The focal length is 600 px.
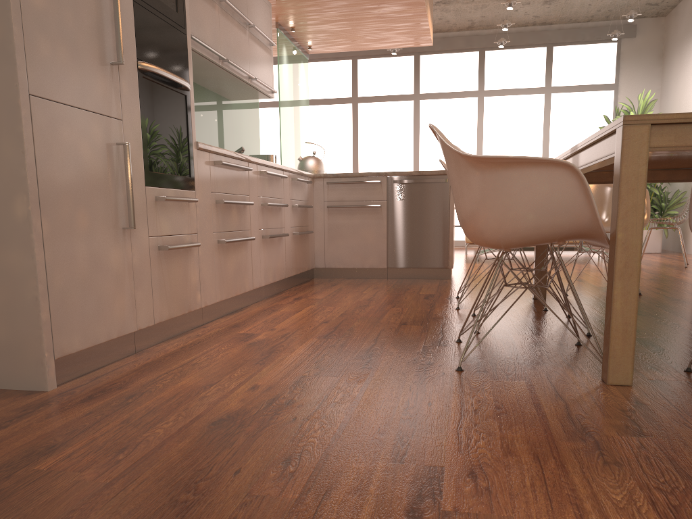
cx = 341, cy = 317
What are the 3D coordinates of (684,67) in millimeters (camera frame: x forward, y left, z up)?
(8030, -4623, 3368)

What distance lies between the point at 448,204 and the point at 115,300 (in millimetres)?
3320

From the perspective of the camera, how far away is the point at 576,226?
6.35 ft

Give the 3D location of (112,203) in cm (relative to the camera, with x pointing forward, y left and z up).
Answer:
(220, 84, 42)

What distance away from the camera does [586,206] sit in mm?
1877

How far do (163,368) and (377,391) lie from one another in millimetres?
815

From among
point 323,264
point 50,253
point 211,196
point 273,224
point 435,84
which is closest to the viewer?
point 50,253

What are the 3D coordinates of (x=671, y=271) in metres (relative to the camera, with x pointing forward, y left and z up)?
(5.48, -3.03, 0.42)

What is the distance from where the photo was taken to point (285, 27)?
6.63m

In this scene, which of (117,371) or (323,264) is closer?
(117,371)

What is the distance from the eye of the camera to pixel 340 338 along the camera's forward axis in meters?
2.64

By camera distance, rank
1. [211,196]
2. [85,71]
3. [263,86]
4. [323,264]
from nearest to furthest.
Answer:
[85,71], [211,196], [263,86], [323,264]

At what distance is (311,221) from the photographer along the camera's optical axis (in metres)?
5.10

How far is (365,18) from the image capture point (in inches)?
251

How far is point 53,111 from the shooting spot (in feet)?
6.13

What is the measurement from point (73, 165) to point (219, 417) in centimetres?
102

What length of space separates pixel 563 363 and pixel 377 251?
308 centimetres

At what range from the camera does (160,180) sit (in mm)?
2543

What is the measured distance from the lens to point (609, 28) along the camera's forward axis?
8965 mm

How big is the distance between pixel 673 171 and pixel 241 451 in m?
3.28

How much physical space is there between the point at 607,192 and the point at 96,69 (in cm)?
352

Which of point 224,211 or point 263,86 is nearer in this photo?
point 224,211
